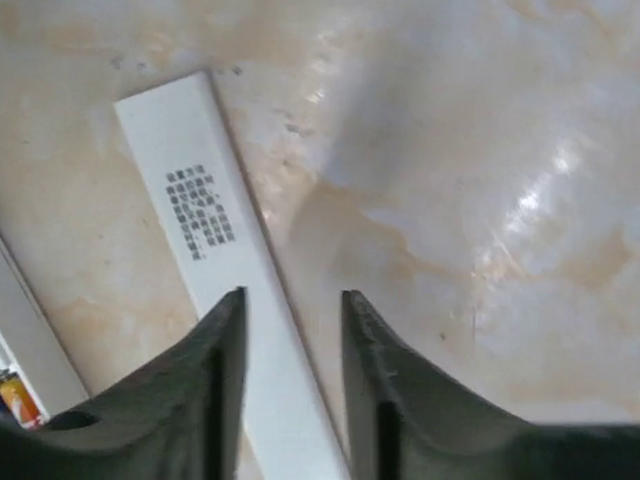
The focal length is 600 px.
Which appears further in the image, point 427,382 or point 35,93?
point 35,93

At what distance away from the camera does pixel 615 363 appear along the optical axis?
17.5 centimetres

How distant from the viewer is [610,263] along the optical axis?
165mm

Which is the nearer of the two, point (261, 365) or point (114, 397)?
point (114, 397)

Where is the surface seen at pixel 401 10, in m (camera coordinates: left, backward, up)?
(-0.021, -0.152, 0.059)

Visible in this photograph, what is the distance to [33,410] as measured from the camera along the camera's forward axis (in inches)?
7.32

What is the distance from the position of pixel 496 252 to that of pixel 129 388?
4.49 inches

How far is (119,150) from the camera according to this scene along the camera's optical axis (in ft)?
0.579

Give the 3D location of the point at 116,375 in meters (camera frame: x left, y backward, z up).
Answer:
(0.069, -0.203, -0.046)

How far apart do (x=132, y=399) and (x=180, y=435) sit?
1.7 centimetres

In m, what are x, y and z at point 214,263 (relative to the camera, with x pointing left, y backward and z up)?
(0.032, -0.183, -0.007)

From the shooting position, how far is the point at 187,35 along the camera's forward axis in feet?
0.532

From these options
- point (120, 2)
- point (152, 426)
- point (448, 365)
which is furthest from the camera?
point (448, 365)

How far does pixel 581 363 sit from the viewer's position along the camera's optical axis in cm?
17.6

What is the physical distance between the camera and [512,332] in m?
0.176

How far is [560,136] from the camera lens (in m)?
0.156

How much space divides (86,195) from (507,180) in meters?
0.125

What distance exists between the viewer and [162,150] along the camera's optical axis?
174 millimetres

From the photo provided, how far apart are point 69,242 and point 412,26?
0.404ft

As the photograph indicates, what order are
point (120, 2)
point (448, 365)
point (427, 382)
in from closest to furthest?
point (427, 382) < point (120, 2) < point (448, 365)

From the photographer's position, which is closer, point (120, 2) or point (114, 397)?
point (114, 397)

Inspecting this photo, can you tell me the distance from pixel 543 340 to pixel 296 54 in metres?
0.108
